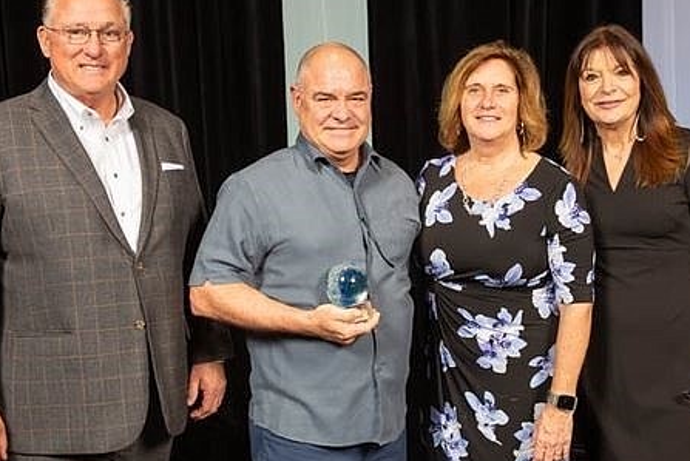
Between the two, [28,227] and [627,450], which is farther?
[627,450]

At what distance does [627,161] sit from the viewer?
2.02m

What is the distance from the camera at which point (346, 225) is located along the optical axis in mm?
1712

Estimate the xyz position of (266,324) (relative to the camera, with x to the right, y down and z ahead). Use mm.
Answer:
(-137, 164, 1673)

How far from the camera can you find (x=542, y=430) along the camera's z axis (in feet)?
6.00

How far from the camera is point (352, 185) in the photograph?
1761 millimetres

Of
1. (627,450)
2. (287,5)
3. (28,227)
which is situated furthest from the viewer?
(287,5)

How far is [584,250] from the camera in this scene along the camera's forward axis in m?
1.79

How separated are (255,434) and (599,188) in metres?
0.86

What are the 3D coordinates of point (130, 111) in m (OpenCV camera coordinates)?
(-0.41, -0.23, 1.82)

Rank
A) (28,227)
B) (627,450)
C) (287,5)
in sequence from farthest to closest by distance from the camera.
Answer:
(287,5) > (627,450) > (28,227)

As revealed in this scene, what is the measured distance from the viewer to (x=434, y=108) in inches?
135

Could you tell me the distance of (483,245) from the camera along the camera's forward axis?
1789mm

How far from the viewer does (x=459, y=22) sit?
3394 millimetres

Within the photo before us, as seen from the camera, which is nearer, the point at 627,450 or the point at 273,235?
the point at 273,235

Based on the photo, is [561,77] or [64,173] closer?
[64,173]

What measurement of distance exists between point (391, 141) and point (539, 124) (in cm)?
163

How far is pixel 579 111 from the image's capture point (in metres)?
2.09

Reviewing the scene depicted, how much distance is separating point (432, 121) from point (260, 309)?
1.92 m

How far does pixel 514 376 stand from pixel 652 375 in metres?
0.38

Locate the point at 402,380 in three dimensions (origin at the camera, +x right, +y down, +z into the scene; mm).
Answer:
(108, 282, 1812)

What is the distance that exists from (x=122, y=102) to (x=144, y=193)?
0.19 meters

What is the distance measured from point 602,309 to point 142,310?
0.95 meters
